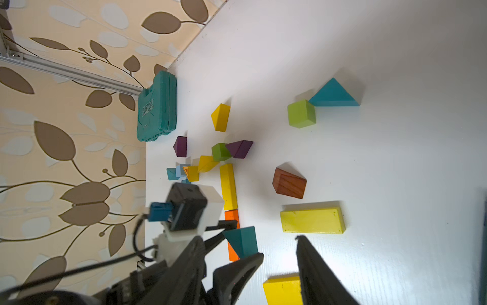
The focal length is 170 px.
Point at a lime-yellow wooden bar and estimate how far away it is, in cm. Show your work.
Position in the image: (312, 220)
Opposite edges: (281, 220), (343, 220)
Size in pixels = 343 - 281 = 62 px
Physical size ≈ 8.9 cm
Distance from the camera = focal length * physical size / size in pixels = 170 * 8.9 / 62 = 24.4 cm
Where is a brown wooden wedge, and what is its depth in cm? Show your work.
Position in the image: (289, 183)
Opposite edges: (286, 195), (291, 173)
Size in pixels = sqrt((291 - 286)^2 + (195 - 173)^2) = 23 px
Physical size ≈ 3.3 cm
Distance from the camera = focal length * physical size / size in pixels = 170 * 3.3 / 23 = 24.4 cm
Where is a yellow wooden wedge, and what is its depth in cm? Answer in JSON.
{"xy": [221, 117], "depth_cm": 38.6}
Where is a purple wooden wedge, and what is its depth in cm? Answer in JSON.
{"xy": [240, 149], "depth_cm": 33.0}
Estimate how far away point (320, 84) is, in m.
0.257
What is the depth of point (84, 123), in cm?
68.4
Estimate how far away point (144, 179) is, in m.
0.818
